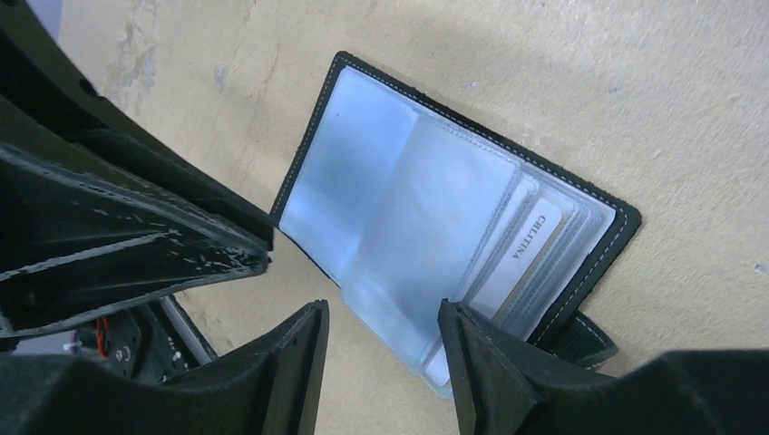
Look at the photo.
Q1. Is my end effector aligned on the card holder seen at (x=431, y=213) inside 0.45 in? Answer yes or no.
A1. No

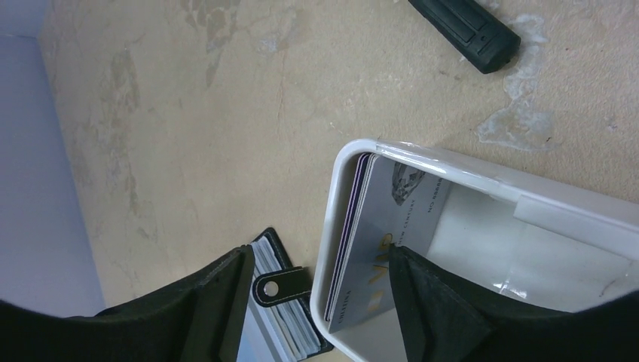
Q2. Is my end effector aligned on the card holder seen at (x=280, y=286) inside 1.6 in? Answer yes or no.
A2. No

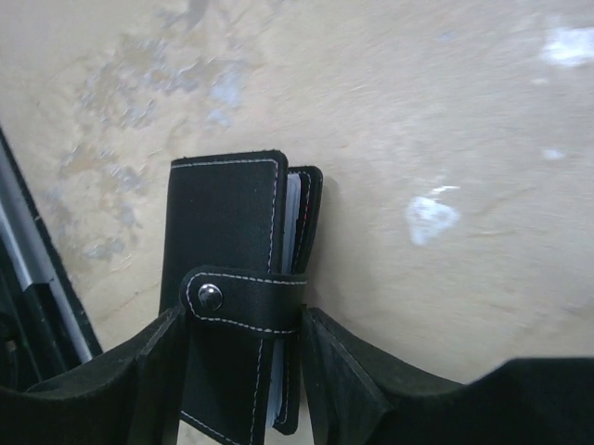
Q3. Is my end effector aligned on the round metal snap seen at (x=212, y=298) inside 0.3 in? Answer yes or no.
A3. No

